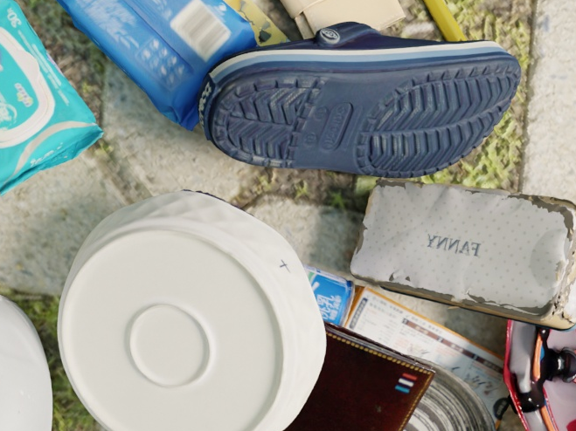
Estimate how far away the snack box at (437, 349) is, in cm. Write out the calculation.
Edge pixels: (352, 300), (508, 392)
Actual size ≈ 14.7 cm
Apparent size = √((508 - 352)² + (392 - 300)²) = 181 px
Focal length ≈ 800 px
Distance from the camera = focal length · actual size / apparent size = 800 · 14.7 / 181 = 65.0 cm
